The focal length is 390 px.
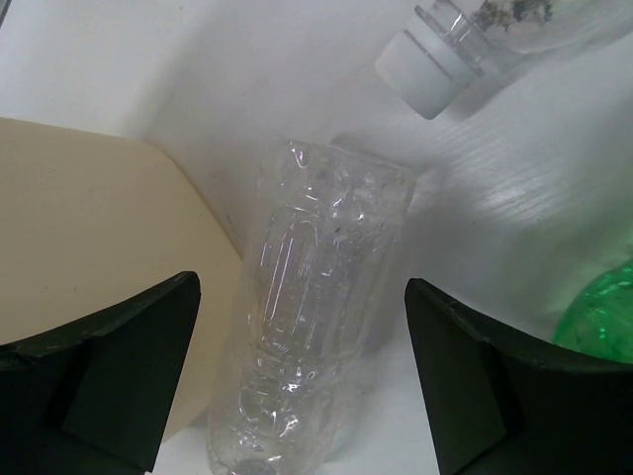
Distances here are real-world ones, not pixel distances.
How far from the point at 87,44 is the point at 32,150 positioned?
0.190 meters

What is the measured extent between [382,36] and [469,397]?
0.512ft

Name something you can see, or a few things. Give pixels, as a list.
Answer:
- crumpled clear bottle [321, 247]

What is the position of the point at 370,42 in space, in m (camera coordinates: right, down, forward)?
(0.025, -0.092, 0.179)

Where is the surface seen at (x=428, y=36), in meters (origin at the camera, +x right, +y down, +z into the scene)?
(0.036, -0.065, 0.122)

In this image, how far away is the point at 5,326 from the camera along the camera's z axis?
12.4cm

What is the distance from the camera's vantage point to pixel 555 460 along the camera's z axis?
0.199 feet

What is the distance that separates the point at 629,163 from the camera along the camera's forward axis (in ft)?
0.433

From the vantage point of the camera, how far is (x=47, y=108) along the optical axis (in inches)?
13.98

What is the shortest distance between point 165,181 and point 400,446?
19.4 cm

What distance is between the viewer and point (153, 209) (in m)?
0.204

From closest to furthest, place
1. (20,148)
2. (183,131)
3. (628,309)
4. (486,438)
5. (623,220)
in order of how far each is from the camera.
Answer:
1. (486,438)
2. (628,309)
3. (623,220)
4. (20,148)
5. (183,131)

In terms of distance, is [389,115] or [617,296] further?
[389,115]

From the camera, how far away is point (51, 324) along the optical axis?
0.441ft

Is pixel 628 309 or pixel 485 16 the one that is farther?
pixel 485 16

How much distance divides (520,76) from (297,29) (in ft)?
0.371

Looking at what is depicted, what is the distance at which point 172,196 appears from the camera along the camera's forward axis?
0.737 ft

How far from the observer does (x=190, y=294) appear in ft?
0.471
